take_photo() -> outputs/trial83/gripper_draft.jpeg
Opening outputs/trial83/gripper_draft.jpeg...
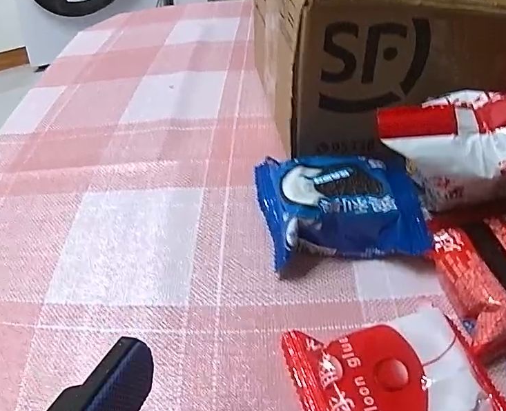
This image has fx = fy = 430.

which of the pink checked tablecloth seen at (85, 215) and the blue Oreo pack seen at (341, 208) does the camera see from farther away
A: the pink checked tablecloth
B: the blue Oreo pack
A

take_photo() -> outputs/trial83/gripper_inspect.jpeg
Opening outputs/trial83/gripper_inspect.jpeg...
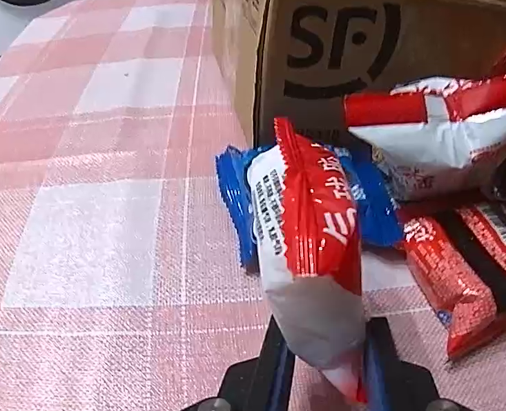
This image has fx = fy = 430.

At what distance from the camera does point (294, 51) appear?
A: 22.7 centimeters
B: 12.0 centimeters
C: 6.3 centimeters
A

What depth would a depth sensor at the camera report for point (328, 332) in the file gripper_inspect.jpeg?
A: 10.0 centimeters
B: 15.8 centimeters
A

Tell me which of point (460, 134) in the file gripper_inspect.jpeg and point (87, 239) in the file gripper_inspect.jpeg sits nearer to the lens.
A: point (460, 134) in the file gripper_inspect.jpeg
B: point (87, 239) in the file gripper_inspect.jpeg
A

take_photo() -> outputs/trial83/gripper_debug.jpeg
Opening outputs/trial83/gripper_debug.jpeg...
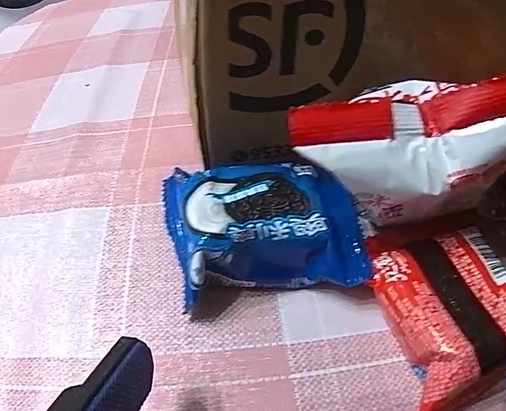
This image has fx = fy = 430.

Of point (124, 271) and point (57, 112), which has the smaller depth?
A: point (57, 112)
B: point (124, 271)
B

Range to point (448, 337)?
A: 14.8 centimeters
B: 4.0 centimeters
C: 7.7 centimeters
A

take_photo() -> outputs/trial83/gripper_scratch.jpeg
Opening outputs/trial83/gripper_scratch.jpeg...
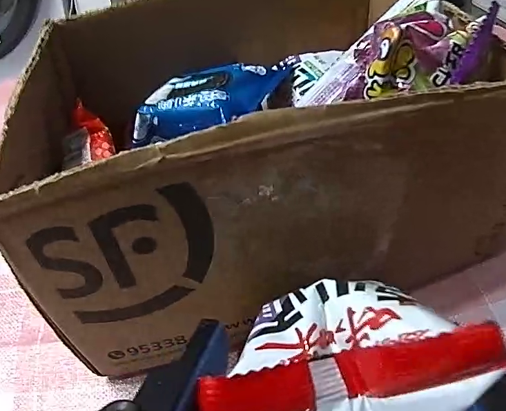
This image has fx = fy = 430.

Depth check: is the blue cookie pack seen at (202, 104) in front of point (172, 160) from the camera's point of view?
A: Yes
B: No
B

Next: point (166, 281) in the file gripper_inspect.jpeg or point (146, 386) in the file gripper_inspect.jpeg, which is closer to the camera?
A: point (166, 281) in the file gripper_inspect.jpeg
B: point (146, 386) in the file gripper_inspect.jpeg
B

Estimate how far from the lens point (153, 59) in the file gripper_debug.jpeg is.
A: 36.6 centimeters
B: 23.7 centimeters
A

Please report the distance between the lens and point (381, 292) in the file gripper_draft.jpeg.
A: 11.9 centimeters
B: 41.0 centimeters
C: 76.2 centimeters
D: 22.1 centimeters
D

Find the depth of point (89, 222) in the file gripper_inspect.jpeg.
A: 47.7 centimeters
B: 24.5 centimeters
B

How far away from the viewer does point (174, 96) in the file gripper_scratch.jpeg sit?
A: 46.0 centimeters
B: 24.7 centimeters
B

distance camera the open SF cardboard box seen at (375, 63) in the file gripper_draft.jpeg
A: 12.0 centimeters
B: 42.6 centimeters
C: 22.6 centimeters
C

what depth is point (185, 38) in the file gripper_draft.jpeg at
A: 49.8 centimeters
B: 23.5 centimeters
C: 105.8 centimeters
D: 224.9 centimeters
A

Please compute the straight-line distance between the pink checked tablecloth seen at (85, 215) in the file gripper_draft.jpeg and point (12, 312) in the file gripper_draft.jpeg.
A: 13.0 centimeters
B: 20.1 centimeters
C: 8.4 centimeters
C

